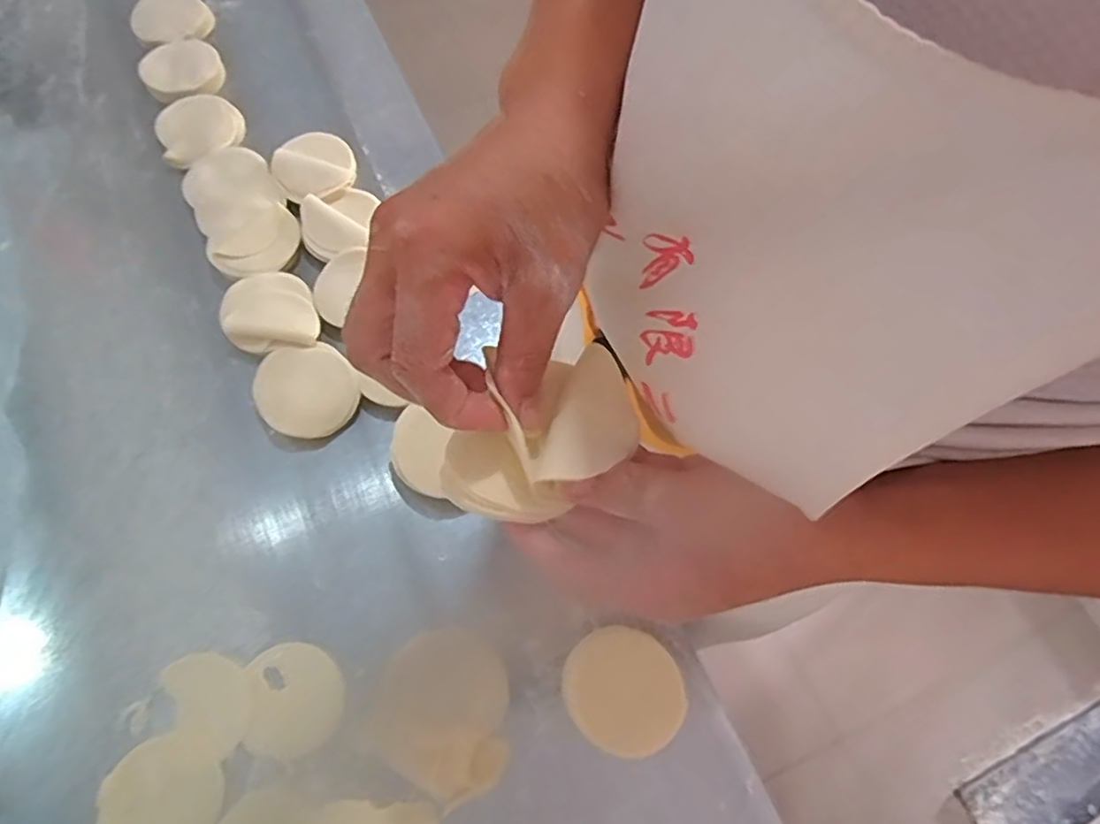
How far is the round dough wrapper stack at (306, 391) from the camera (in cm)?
60.4
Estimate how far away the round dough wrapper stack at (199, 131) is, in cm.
72.7
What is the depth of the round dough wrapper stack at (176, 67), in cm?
76.2
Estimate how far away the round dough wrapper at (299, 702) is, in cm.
50.9
